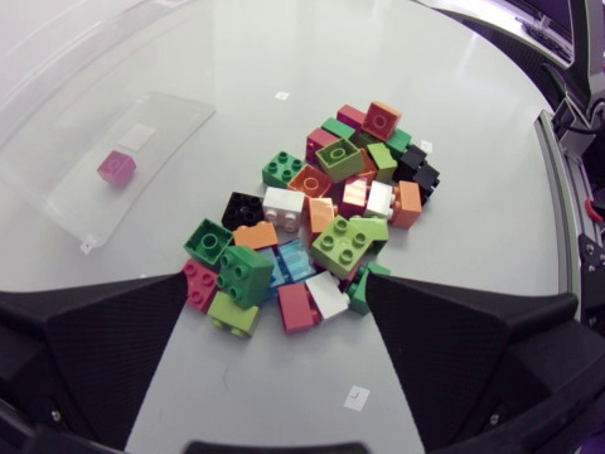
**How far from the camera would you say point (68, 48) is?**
7.7 in

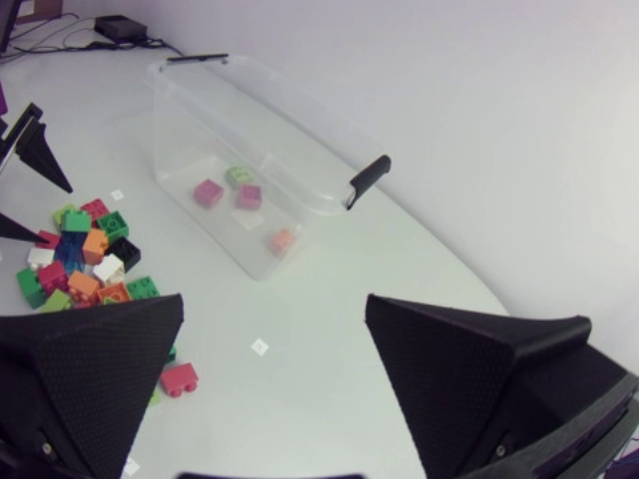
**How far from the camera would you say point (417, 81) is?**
20.8 in

